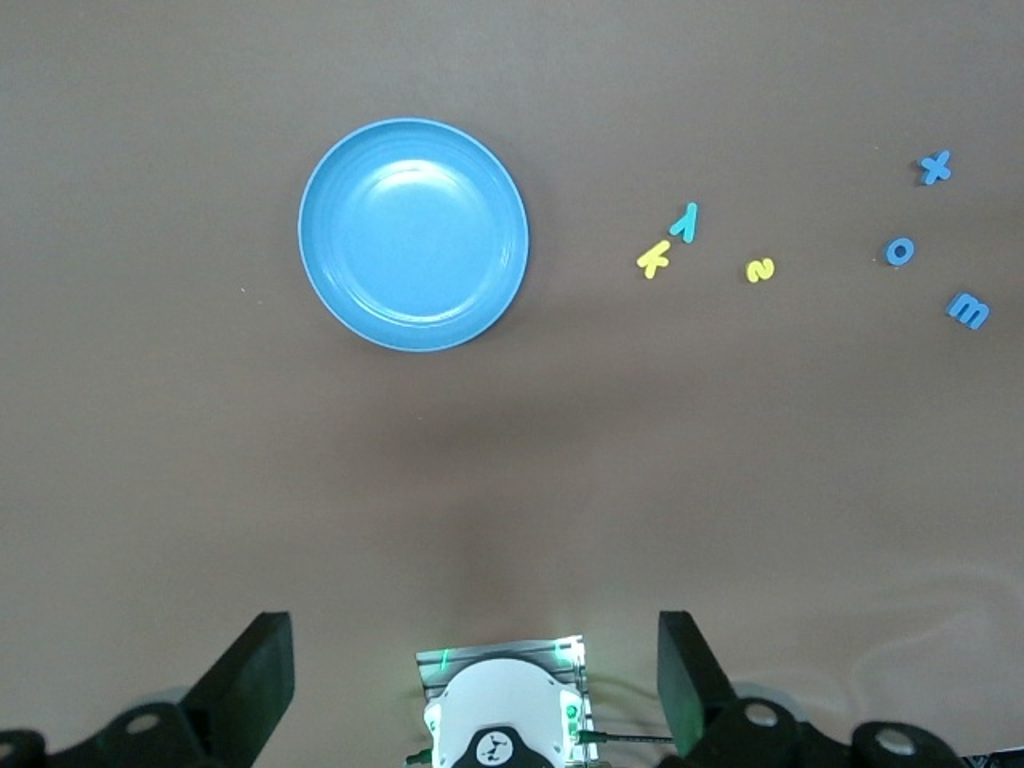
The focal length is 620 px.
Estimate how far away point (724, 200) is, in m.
0.554
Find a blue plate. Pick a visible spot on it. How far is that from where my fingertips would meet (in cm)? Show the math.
Where the fingertips would meet: pixel (478, 625), depth ≈ 16.4 cm
Blue plate: pixel (413, 236), depth ≈ 55.1 cm
Ahead = object depth − fingertip depth = 55.1 − 16.4 = 38.7 cm
Right of the fingertips ≈ -8.2 cm
Down from the fingertips ≈ -20.0 cm
Total distance = √(ahead² + right² + down²) = √(38.7² + (-8.2)² + (-20.0)²) = 44.3 cm
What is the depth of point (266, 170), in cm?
53.3
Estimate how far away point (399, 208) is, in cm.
54.4
